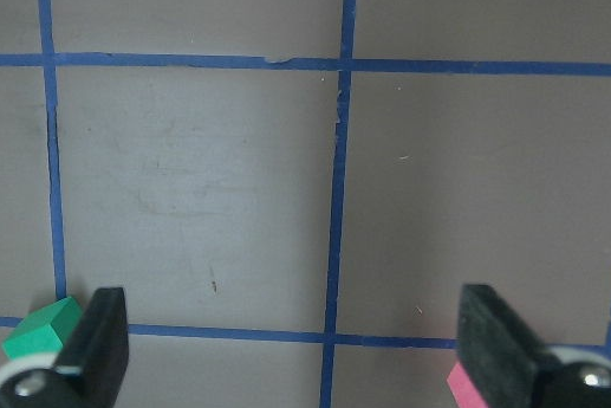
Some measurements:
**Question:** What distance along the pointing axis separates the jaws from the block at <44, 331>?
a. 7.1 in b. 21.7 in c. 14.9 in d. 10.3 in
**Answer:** d

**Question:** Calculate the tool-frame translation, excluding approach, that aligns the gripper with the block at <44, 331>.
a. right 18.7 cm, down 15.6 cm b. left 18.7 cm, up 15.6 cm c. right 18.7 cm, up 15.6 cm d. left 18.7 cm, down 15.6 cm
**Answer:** d

